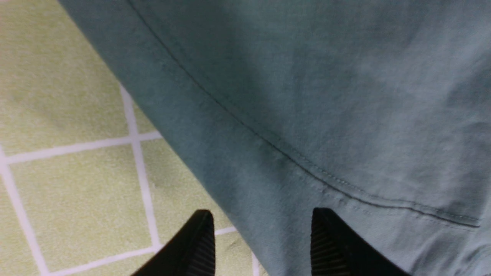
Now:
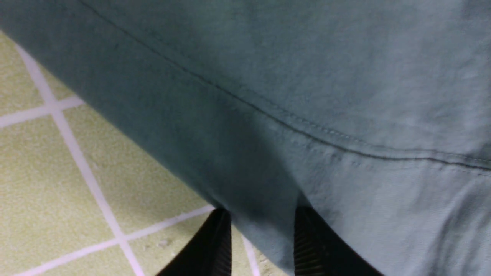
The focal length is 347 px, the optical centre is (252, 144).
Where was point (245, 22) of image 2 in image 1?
[289, 94]
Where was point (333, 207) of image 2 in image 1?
hidden
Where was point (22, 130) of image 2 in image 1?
[106, 153]
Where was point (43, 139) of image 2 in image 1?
[120, 161]
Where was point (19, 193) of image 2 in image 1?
[88, 201]
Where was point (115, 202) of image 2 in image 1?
[160, 217]
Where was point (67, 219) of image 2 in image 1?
[119, 226]
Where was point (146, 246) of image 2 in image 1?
hidden
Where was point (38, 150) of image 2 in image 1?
[114, 169]
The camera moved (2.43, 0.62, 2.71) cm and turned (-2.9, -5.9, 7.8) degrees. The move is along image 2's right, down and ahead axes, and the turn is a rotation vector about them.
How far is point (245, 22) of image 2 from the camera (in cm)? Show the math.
Same point in image 1: (289, 94)
Lens distortion: small
Corrected for the turn = (289, 94) rotated by (2.9, 5.9, -7.8) degrees = (317, 68)
Parallax in x = 317 − 245 = 72 px
Pixels from centre = 317 − 252 = 65 px
Depth = (focal length × move right − pixels from centre × move ahead) / parallax = (347 × 2.43 − 65 × 2.71) / 72 = (843.21 − 176.15) / 72 = 667.06 / 72 = 9.3 cm
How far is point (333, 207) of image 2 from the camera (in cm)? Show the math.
Same point in image 1: hidden, so can't triangulate
Depth by eye ≈ 12.7 cm
